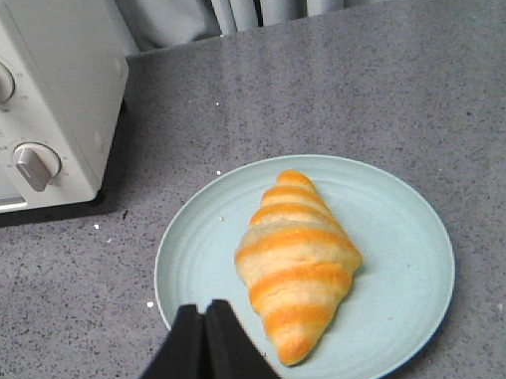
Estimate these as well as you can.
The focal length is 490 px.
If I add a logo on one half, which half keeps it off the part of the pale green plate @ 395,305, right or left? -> left
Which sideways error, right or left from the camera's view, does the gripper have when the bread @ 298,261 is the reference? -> left
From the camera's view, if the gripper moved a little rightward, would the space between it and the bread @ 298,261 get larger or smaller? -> smaller
